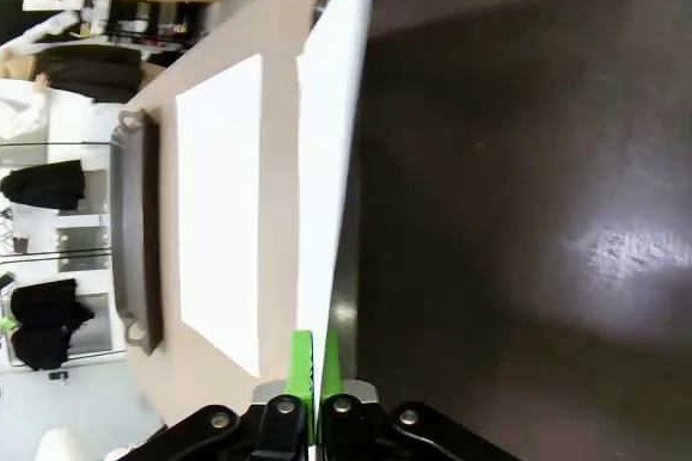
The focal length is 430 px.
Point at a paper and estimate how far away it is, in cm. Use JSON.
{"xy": [220, 111], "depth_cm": 43.3}
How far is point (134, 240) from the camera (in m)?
0.75
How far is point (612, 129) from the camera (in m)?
0.14
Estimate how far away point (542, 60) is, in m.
0.16
